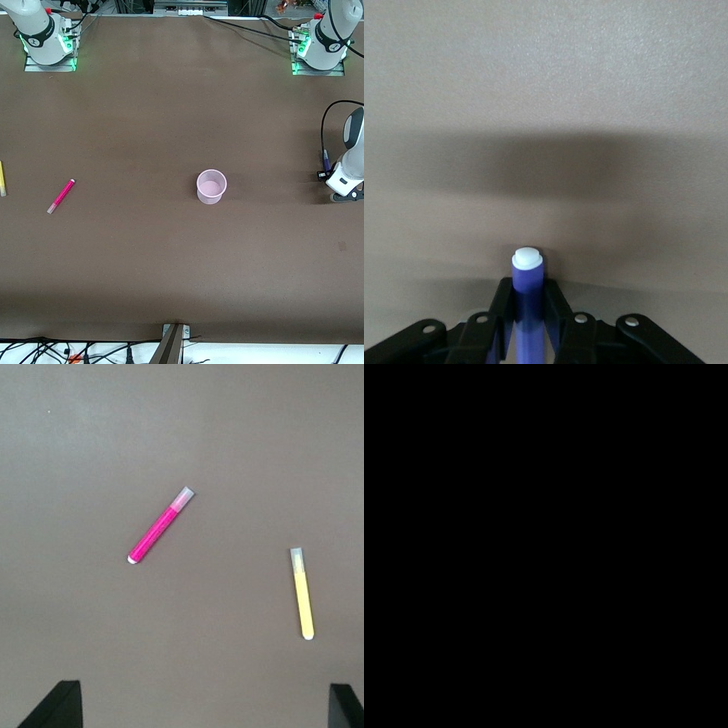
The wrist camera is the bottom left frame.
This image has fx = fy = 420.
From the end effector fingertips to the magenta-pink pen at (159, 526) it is 0.442 meters.
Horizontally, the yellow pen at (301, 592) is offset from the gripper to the right.
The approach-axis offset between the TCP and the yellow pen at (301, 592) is 0.428 meters.
